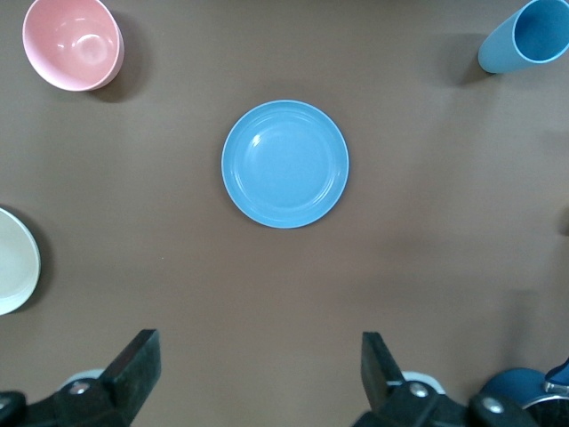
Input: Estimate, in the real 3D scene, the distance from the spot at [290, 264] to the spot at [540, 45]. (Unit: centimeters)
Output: Around 48.6 centimeters.
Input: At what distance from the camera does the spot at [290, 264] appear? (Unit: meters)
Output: Around 0.587 meters.
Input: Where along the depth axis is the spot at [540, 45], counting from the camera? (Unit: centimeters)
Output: Around 47.7 centimeters.
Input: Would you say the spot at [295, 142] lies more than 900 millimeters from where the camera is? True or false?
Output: False.
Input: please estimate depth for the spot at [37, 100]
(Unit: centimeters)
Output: Around 54.8 centimeters.
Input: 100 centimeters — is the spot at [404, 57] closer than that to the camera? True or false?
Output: True.
